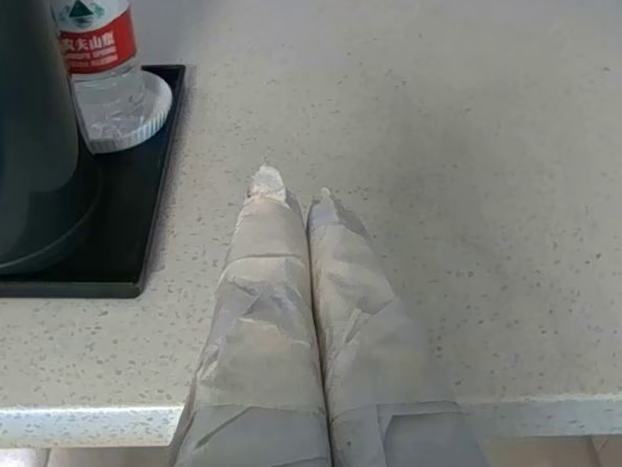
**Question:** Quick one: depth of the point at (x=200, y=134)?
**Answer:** About 48.9 centimeters.

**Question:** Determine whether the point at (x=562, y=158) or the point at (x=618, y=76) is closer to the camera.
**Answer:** The point at (x=562, y=158).

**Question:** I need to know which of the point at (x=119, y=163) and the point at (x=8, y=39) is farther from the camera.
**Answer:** The point at (x=119, y=163).

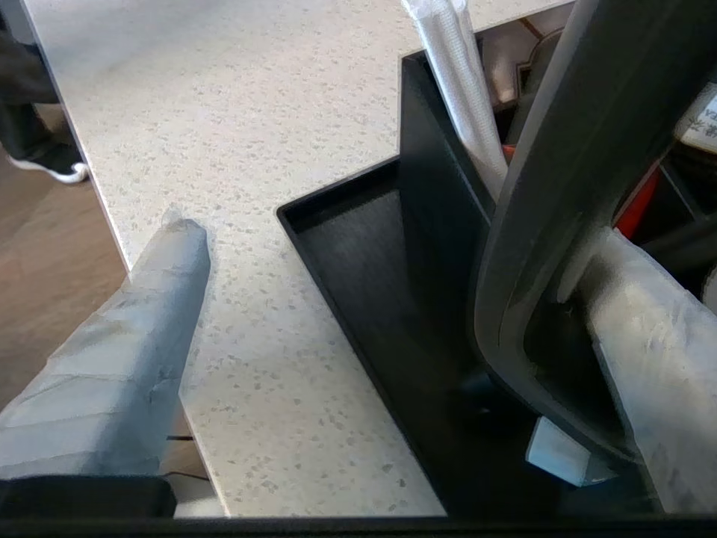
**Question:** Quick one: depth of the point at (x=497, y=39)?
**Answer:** About 20.9 centimeters.

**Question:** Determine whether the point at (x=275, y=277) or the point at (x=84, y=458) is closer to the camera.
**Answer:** The point at (x=84, y=458).

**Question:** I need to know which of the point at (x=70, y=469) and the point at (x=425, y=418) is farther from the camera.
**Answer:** The point at (x=425, y=418).

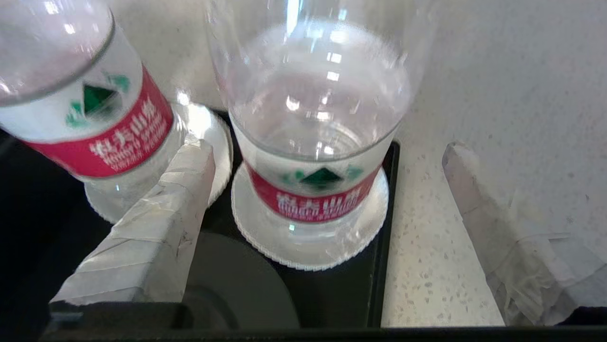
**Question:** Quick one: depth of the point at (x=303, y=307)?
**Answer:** About 17.5 centimeters.

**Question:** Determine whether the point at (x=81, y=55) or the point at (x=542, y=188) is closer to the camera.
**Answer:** The point at (x=81, y=55).

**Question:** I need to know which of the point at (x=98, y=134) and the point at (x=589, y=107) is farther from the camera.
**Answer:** The point at (x=589, y=107).

